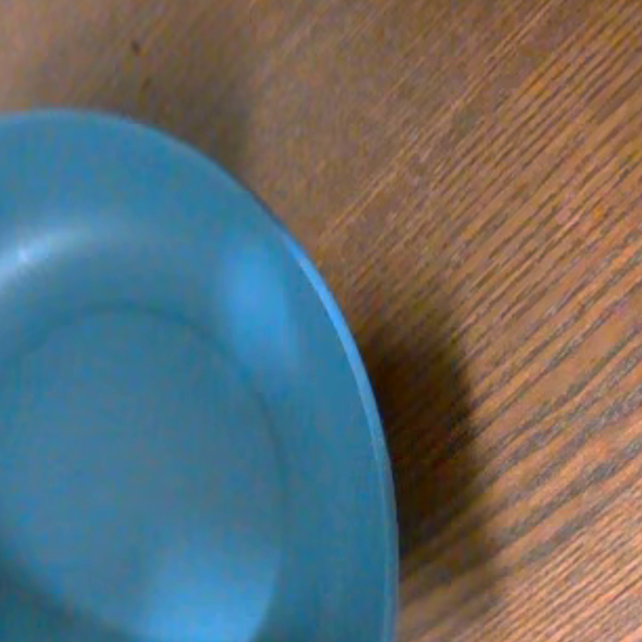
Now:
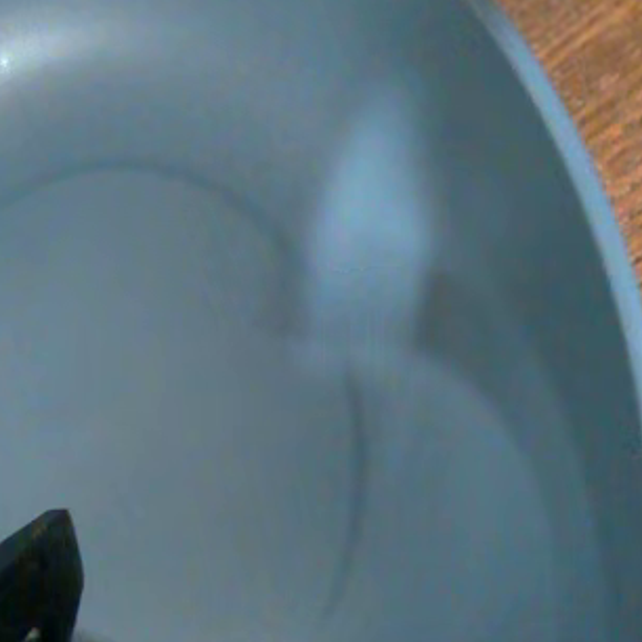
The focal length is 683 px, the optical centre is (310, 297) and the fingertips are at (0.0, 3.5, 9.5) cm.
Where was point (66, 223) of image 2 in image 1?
[74, 350]
